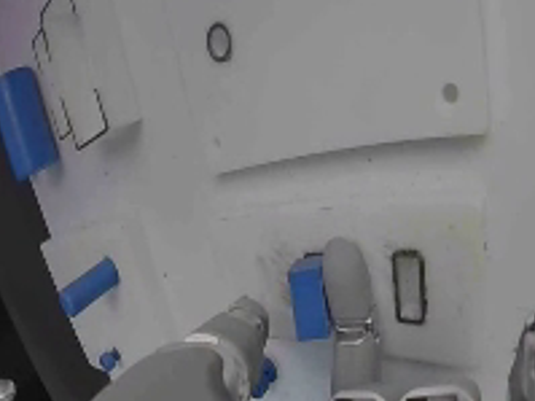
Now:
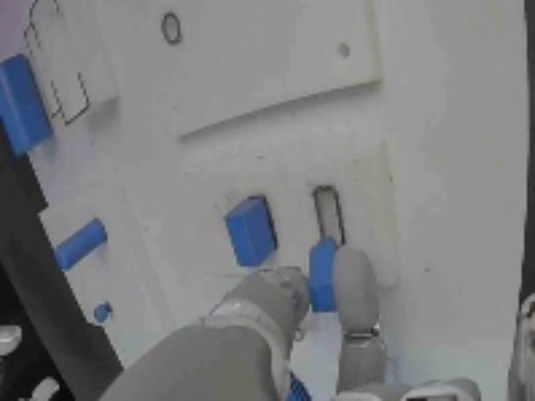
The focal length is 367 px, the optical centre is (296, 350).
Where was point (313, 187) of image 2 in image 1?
[392, 249]
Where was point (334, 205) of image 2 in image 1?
[417, 273]
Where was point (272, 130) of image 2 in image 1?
[341, 176]
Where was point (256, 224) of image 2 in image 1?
[315, 286]
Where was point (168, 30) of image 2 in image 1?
[214, 45]
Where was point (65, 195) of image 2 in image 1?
[72, 229]
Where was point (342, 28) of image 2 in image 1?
[451, 64]
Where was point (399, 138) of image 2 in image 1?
[500, 202]
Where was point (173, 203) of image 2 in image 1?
[203, 250]
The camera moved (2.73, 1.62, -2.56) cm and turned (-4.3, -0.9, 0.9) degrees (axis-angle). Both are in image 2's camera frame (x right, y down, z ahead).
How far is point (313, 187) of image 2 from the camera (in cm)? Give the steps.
In image 1: (392, 249)
Lens distortion: too large to triangulate
Depth by eye ≈ 14.4 cm
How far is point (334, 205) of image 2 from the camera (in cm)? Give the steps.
In image 1: (417, 273)
Lens distortion: too large to triangulate
Depth by eye ≈ 14.3 cm
